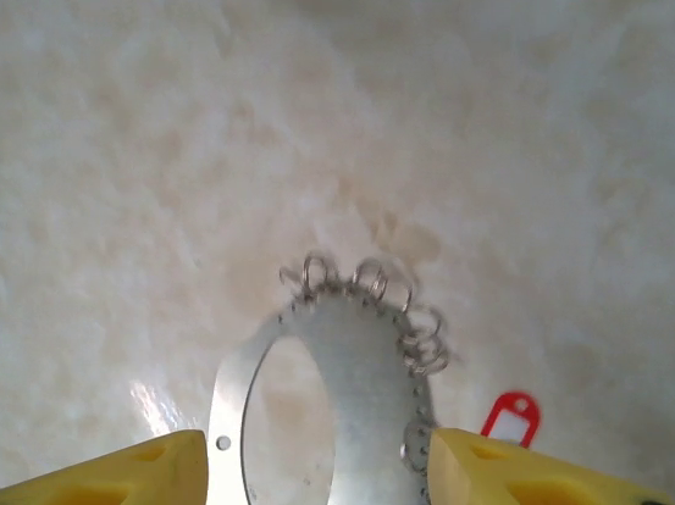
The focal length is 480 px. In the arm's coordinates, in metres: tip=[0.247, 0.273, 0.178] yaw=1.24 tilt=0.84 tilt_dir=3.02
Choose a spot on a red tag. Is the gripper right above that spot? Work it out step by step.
Red tag: at (514, 417)
Where the gripper would land: (390, 454)
Error right in the image ≈ 0.062 m
Error up in the image ≈ 0.016 m
Image right, in the arm's axes = (cos(yaw), sin(yaw)) = (cos(1.24), sin(1.24)) = (0.325, 0.946)
Image up, in the arm's axes = (-sin(yaw), cos(yaw)) = (-0.946, 0.325)
Move = error right × image right + error up × image up = 0.062 × (0.325, 0.946) + 0.016 × (-0.946, 0.325) = (0.005, 0.064) m
Goal = tip + move = (0.247, 0.273) + (0.005, 0.064) = (0.252, 0.337) m
Length of the move = √(0.005² + 0.064²) = 0.064 m
Lined up (within 0.02 m)? 0.064 ≥ 0.02, so no
